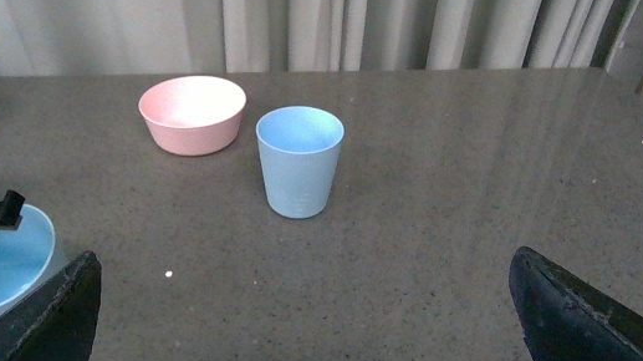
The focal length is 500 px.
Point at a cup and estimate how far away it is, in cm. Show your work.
Location: (300, 138)
Edge pixels: (300, 106), (300, 218)
Size in the image = 218 − 106 = 112 px
True size ≈ 10.4 cm
Distance from the camera = focal length × true size / size in the image = 500 × 10.4 / 112 = 46.4 cm
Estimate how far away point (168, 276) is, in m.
0.401
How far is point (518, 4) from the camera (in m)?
0.665
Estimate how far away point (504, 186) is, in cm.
49.8
